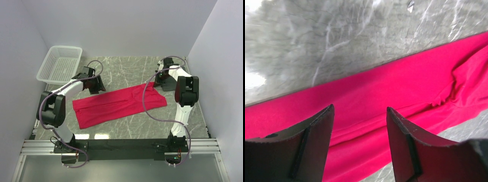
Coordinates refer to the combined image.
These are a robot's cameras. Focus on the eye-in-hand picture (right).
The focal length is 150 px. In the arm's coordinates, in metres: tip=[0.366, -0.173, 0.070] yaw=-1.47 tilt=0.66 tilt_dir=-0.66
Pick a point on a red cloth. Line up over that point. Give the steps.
Red cloth: at (397, 86)
Where the gripper would land: (342, 90)
Error right in the picture ~ 0.087 m
Error up in the picture ~ -0.011 m (as if seen from straight overhead; perspective puts the point's pixel above the landing spot)
Picture right, in the arm's axes = (cos(yaw), sin(yaw)) = (cos(-1.47), sin(-1.47)) = (0.101, -0.995)
Picture up, in the arm's axes = (-sin(yaw), cos(yaw)) = (0.995, 0.101)
Move = error right * picture right + error up * picture up = 0.087 * (0.101, -0.995) + (-0.011) * (0.995, 0.101) = (-0.002, -0.088) m
Target = tip + move = (0.366, -0.173) + (-0.002, -0.088) = (0.364, -0.261) m
Length of the move = sqrt((-0.002)**2 + (-0.088)**2) = 0.088 m
Lined up before the move (within 0.02 m)? 0.088 >= 0.02, so no
